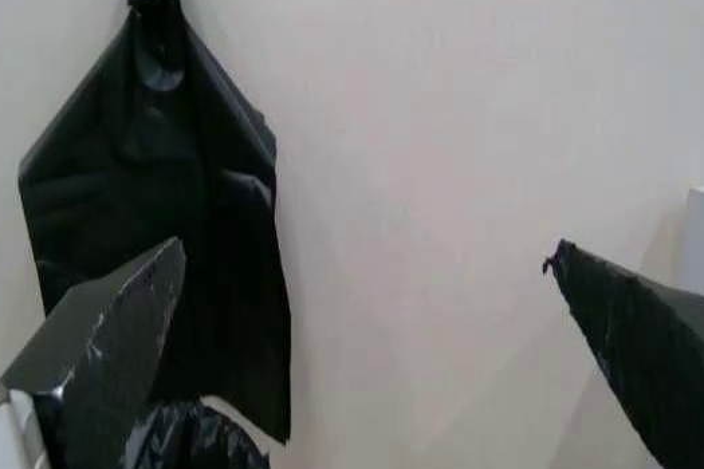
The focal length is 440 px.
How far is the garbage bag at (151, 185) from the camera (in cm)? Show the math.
True span ≈ 25.8 cm
Endpoints: (22, 196), (275, 175)
Span in pixels = √((275 - 22)² + (196 - 175)²) = 254 px
Distance from the camera = focal length × true span / span in pixels = 440 × 25.8 / 254 = 44.7 cm
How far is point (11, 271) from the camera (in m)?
0.533
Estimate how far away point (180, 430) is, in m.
0.455
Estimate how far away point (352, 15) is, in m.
0.475
